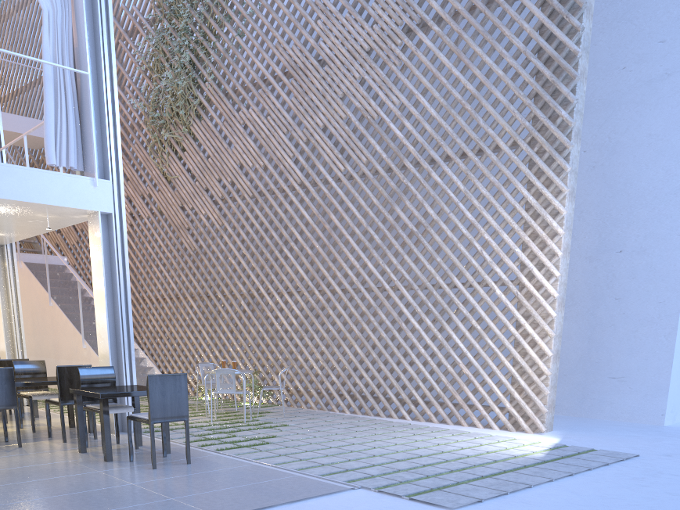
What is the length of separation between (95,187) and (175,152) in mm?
2670

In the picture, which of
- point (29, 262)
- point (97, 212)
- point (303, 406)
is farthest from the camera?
point (29, 262)

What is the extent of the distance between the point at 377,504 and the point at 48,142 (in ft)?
8.84

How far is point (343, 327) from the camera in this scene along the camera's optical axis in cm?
494

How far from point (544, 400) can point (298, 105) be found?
9.26ft

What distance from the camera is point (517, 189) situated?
4257 millimetres

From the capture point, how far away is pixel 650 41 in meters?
4.87

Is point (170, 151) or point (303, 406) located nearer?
point (303, 406)

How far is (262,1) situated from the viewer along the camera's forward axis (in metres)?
5.70

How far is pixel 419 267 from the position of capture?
6.00m

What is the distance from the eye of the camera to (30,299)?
274 inches

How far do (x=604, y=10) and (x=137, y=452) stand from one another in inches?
164

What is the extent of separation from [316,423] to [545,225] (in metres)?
1.82

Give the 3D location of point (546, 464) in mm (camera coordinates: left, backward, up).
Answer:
(-971, -2905, -930)

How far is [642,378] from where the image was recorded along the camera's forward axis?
4484mm

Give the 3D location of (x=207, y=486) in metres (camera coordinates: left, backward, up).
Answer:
(0.52, -2.39, -0.86)

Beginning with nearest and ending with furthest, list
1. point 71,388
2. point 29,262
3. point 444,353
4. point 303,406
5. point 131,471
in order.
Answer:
point 131,471, point 71,388, point 303,406, point 444,353, point 29,262

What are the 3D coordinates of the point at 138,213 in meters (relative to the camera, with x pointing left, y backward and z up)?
(1.97, -6.80, 0.37)

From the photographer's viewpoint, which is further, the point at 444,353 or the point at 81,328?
the point at 81,328

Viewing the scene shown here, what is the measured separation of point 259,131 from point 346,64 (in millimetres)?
894

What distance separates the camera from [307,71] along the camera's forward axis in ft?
17.6

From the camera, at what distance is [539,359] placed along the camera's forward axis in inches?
156
